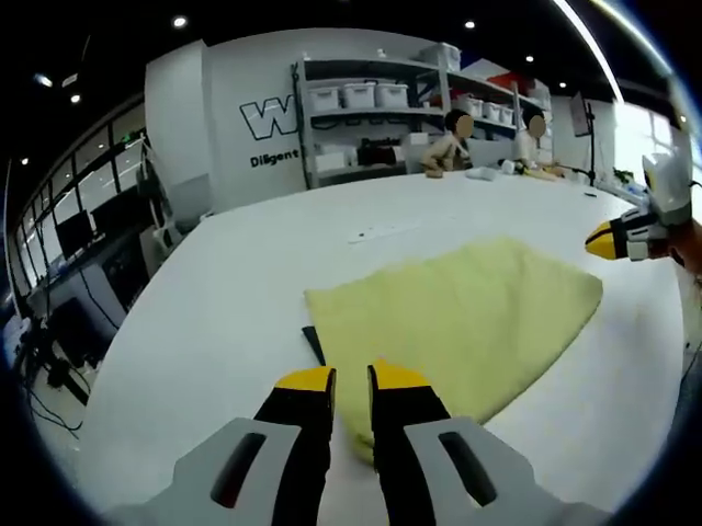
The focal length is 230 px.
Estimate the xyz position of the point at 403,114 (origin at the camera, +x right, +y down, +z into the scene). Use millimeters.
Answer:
(540, -1712, 2250)

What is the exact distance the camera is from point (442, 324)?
0.684 ft

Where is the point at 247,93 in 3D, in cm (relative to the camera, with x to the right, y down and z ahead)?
(-113.7, -177.3, 175.6)

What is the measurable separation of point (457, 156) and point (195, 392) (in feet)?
6.425

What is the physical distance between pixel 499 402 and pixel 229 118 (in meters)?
2.729

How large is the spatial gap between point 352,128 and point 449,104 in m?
1.122

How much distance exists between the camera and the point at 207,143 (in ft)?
5.383

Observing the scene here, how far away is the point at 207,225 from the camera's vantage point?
0.710 metres

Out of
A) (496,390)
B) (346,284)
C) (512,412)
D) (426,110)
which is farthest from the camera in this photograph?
(426,110)

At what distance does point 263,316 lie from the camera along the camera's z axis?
254mm

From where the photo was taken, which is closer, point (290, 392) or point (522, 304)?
point (290, 392)

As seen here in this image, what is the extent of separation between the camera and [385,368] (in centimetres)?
10.3

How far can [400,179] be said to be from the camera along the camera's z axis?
0.950 meters

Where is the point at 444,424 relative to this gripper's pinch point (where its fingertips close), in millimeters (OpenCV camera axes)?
(31, 1, -67)

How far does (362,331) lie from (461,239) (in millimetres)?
259

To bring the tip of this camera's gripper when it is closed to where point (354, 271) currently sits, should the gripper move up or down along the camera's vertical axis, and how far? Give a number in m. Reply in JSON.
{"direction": "up", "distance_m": 0.039}

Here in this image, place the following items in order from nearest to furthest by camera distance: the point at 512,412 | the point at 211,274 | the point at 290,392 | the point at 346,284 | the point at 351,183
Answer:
the point at 290,392 → the point at 512,412 → the point at 346,284 → the point at 211,274 → the point at 351,183

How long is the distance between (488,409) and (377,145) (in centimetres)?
282.4

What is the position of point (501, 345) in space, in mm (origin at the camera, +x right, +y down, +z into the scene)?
(132, 75, 172)

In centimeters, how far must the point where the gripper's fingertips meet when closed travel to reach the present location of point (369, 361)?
6.7

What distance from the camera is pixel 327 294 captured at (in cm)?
27.7

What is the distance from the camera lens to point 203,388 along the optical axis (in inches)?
6.34

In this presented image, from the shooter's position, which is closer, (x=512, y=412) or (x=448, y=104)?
(x=512, y=412)

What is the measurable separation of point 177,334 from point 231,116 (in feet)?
8.198

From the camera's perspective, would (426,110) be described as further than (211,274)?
Yes

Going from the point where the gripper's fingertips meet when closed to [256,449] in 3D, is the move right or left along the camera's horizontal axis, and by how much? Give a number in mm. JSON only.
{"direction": "left", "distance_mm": 27}

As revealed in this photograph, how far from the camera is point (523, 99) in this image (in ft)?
7.233
